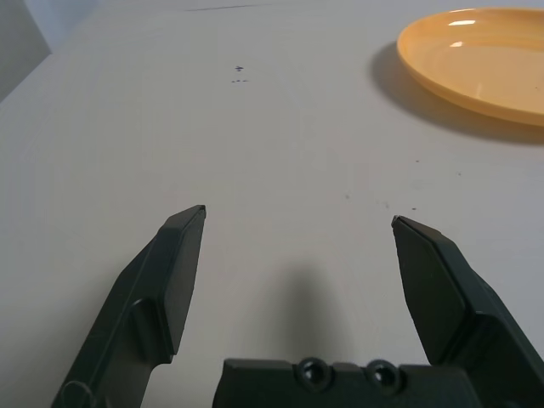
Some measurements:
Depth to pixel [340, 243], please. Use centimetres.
Roughly 18.1 centimetres from the viewpoint.
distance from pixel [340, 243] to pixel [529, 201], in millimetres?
approx 107 millimetres
